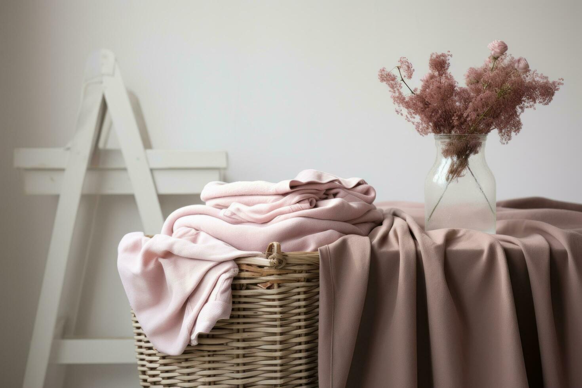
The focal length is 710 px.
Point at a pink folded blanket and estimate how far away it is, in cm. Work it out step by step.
Pixel: (225, 235)
Opposite edges: (129, 300), (360, 179)
Size in the image = √((360 − 129)² + (300 − 179)²) = 261 px
Physical size ≈ 49.1 cm
Depth = focal length × physical size / size in the image = 710 × 49.1 / 261 = 133.6 cm
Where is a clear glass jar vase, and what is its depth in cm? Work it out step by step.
Pixel: (460, 185)
Opposite edges: (459, 134), (460, 227)
Size in the image = √((460 − 459)² + (227 − 134)²) = 93 px
Physical size ≈ 19.2 cm
Depth = focal length × physical size / size in the image = 710 × 19.2 / 93 = 146.6 cm
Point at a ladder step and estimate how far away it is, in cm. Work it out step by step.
Pixel: (117, 158)
Opposite edges: (14, 158), (225, 158)
Size in the image = 225 − 14 = 211 px
Physical size ≈ 60.4 cm
Depth = focal length × physical size / size in the image = 710 × 60.4 / 211 = 203.2 cm
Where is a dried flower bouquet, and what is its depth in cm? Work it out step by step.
Pixel: (468, 101)
Opposite edges: (397, 106), (563, 84)
Size in the image = √((563 − 397)² + (106 − 84)²) = 167 px
Physical size ≈ 33.5 cm
Depth = focal length × physical size / size in the image = 710 × 33.5 / 167 = 142.4 cm
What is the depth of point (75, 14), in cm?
215.1
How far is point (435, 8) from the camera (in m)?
2.23
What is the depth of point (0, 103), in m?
2.12
